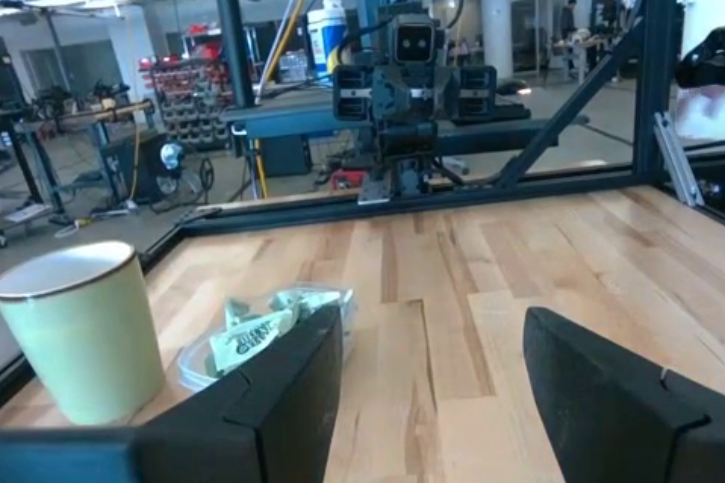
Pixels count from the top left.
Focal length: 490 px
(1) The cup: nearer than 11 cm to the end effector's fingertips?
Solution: nope
